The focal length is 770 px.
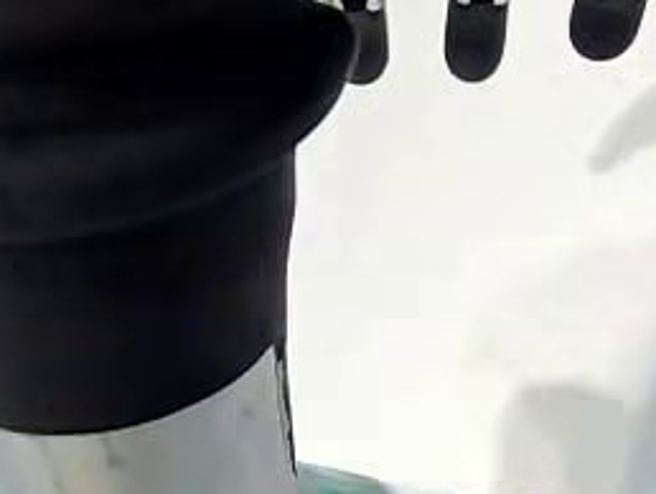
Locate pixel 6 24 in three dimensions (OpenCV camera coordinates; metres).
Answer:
(-0.019, -0.013, 0.045)

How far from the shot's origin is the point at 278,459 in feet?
0.24

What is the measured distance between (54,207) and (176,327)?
0.044 feet

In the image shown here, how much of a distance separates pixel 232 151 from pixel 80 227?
0.037 feet

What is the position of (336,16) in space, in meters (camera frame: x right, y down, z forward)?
(0.001, -0.018, 0.059)

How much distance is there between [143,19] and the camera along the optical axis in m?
0.05

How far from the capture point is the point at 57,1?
4.5cm

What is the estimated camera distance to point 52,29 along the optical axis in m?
0.05

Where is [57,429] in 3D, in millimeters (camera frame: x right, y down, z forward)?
(-21, 14, 61)

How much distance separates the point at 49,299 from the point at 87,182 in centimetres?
1.1

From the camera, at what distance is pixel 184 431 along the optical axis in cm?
6.4

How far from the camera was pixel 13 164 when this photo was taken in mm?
49

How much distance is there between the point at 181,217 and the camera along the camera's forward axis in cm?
5.4

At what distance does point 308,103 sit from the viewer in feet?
0.18

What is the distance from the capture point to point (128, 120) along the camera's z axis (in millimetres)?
49
